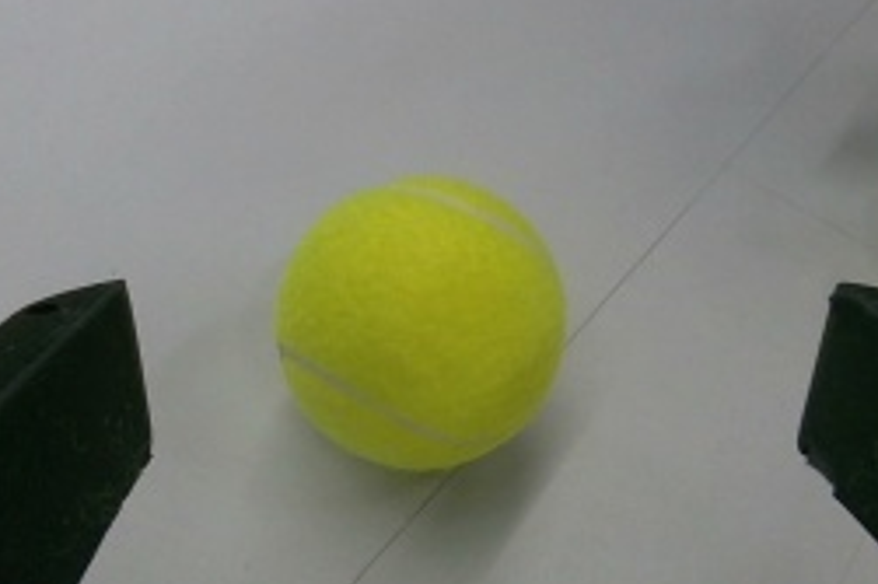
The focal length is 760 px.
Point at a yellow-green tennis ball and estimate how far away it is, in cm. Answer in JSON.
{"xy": [418, 298], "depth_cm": 14.6}
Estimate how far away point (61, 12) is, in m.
0.289
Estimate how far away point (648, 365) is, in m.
0.221
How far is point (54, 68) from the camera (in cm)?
27.0
